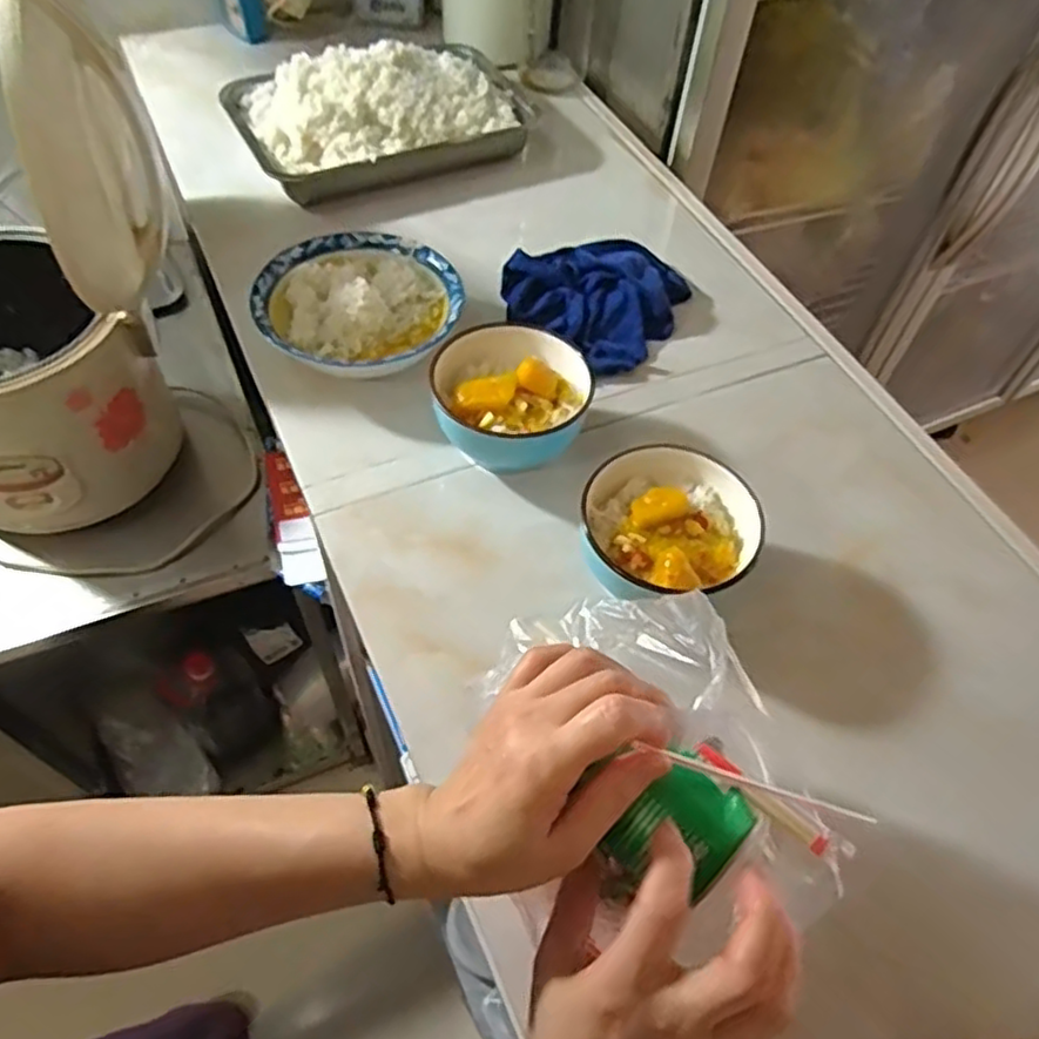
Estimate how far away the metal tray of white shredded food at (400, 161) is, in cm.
84.9
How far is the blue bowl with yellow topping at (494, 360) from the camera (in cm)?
62.1
